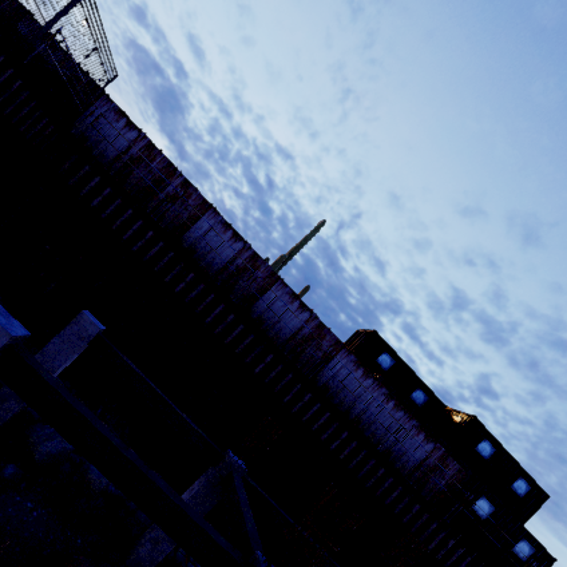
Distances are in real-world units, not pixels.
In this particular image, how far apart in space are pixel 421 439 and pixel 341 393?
4.17 meters

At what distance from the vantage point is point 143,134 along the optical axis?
17362 mm

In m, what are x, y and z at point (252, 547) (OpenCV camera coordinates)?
(-0.46, 4.09, 6.16)

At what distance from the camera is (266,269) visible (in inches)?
705

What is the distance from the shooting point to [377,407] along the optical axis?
60.3ft

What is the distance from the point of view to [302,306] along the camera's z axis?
18.1m

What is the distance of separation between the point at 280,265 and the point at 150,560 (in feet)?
70.2

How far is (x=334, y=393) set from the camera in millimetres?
18049

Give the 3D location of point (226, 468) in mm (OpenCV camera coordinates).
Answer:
(-1377, 4572, 9980)

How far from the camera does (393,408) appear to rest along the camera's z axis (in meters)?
18.5

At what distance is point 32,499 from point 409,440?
15.0 m

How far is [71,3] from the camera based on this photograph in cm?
1147

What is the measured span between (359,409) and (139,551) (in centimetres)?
1115

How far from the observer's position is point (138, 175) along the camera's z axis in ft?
56.4

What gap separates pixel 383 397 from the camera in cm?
1848

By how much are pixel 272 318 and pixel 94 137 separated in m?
10.0

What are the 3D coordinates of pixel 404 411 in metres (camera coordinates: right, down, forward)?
(5.23, 5.60, 18.63)
